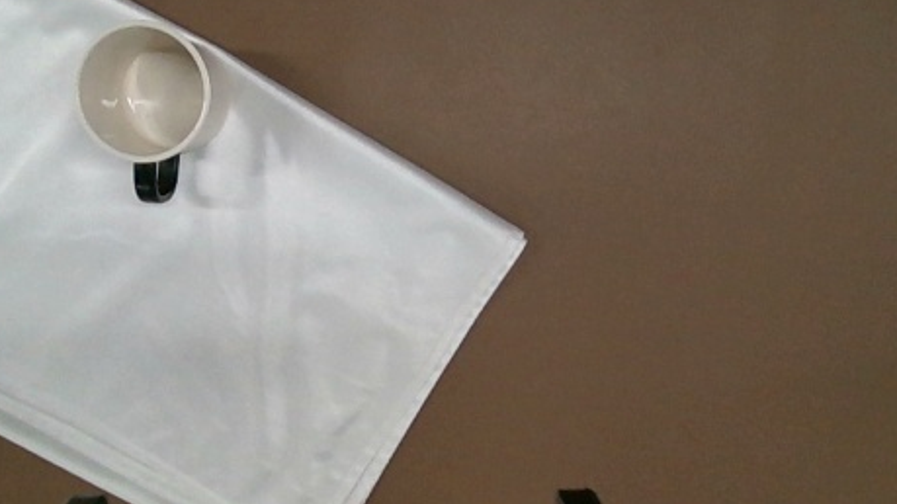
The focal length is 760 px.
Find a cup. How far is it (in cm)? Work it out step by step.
Pixel: (153, 98)
Endpoints: (104, 145), (201, 57)
Size in the image = √((201 - 104)² + (145 - 57)²) = 131 px
Actual size ≈ 10.4 cm
Depth = focal length · actual size / size in the image = 760 · 10.4 / 131 = 60.3 cm
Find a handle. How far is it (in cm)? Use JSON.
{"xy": [153, 176], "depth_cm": 57.7}
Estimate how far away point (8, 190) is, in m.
0.60
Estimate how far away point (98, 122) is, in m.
0.56
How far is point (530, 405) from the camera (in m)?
0.62
